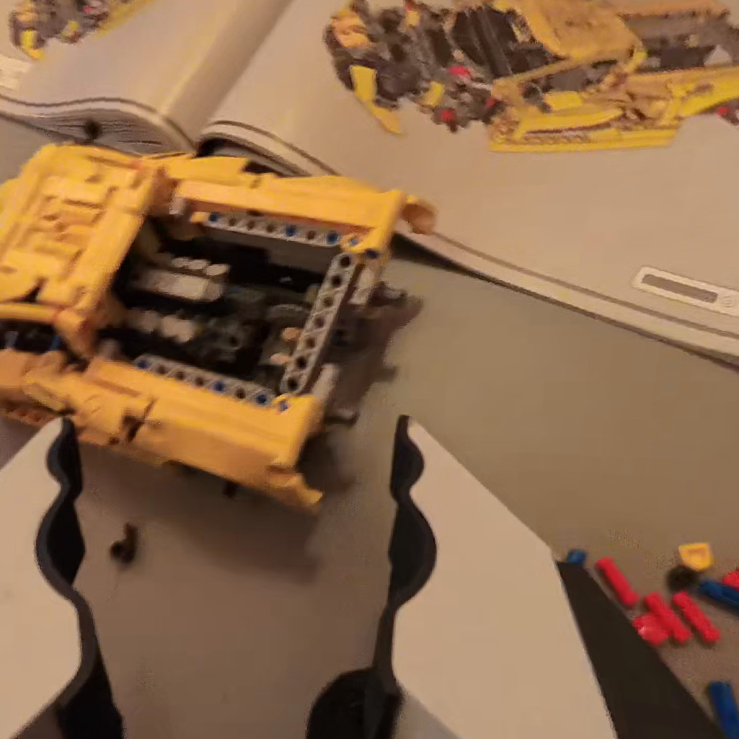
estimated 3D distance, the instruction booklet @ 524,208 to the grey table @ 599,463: 10.9 centimeters
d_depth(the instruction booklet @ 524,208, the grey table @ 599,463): 5.0 centimeters
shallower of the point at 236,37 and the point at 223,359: The point at 223,359
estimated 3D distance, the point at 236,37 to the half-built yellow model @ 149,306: 15.4 centimeters
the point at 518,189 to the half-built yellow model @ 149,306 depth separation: 4.9 centimeters
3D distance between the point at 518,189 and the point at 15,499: 23.6 centimeters
